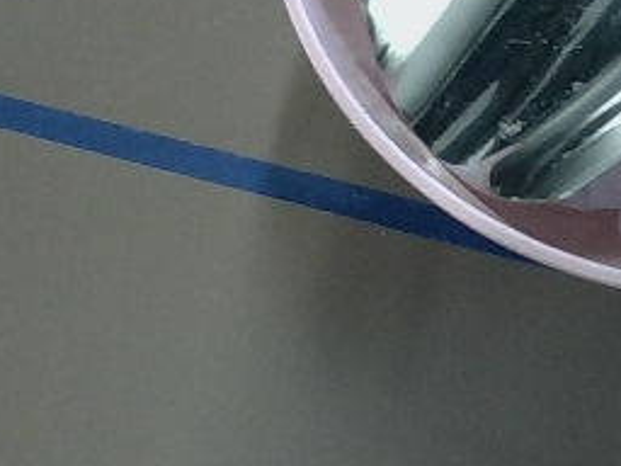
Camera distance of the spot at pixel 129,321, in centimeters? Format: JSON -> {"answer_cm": 33.6}
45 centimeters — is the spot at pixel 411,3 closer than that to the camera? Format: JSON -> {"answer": true}
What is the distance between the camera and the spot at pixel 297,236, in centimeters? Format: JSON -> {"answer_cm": 33.1}
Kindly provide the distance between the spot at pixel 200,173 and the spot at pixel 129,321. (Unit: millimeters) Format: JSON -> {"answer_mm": 48}
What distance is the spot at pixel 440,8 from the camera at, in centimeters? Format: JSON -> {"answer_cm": 26.2}
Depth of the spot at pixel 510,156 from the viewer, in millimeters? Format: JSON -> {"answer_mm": 262}
